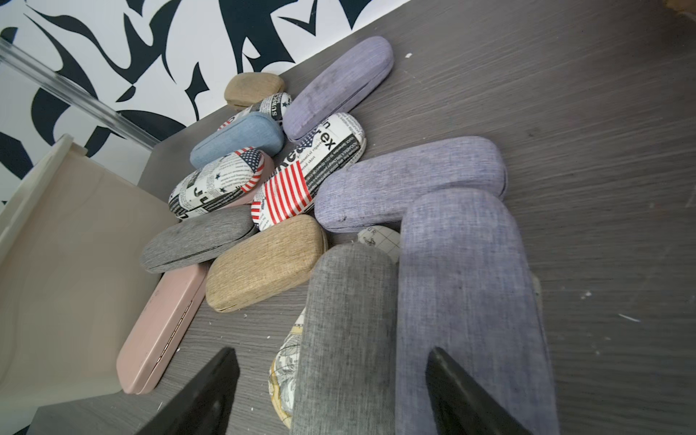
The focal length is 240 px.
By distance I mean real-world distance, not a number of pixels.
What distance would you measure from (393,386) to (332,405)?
34 millimetres

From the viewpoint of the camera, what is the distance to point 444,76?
26.1 centimetres

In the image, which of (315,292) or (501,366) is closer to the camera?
(501,366)

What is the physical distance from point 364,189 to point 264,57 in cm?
41.1

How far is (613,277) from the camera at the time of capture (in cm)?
14.0

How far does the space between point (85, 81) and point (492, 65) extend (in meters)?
0.834

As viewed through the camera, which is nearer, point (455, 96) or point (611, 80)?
point (611, 80)

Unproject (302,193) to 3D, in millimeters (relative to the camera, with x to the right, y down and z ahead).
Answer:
(-35, -26, 258)

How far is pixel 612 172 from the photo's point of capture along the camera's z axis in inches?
6.23

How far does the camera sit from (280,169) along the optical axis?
10.88 inches

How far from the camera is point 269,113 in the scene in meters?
0.350

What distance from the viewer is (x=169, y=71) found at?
1.728 ft

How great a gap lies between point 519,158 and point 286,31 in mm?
422

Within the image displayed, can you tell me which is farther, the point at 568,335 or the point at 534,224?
the point at 534,224

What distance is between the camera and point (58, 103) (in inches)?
22.93

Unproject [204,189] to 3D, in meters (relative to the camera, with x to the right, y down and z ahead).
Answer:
(-0.155, -0.034, 0.291)

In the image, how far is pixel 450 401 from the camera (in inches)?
3.10

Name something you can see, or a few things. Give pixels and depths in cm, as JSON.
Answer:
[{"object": "lilac fabric-covered case", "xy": [471, 301], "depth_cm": 11.6}, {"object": "dark-grey fabric-covered oblong case", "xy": [347, 331], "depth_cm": 13.8}]
